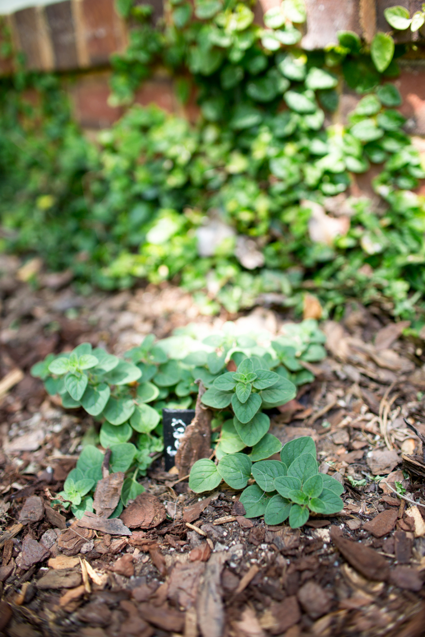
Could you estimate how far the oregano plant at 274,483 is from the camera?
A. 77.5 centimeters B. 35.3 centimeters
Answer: B
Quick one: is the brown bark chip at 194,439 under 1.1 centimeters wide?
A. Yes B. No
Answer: B
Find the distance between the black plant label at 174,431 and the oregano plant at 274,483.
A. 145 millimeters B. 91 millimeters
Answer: B
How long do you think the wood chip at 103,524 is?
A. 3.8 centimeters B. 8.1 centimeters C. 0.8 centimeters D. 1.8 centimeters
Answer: A
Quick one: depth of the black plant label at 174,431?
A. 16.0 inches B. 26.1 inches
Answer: A
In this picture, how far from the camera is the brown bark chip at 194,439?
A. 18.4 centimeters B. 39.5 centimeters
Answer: B
